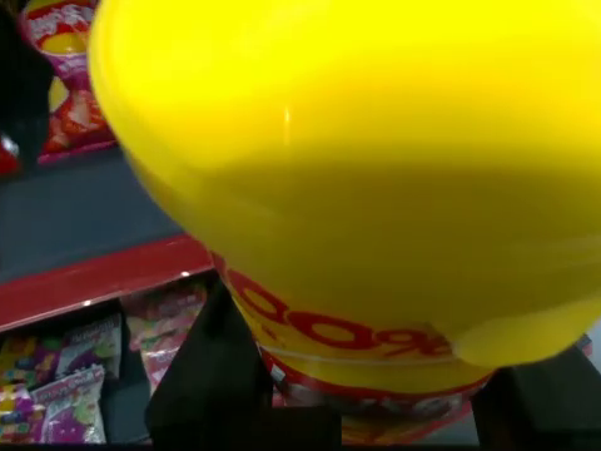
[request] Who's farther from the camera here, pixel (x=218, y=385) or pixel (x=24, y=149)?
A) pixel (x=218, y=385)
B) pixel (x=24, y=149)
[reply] B
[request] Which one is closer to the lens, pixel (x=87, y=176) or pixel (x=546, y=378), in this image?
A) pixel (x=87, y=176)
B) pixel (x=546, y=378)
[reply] B
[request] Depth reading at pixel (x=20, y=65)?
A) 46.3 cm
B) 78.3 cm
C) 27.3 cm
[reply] A
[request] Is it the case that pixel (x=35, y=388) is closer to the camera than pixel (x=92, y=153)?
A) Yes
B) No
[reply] B
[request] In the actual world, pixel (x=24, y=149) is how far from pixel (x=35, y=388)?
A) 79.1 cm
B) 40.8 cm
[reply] B
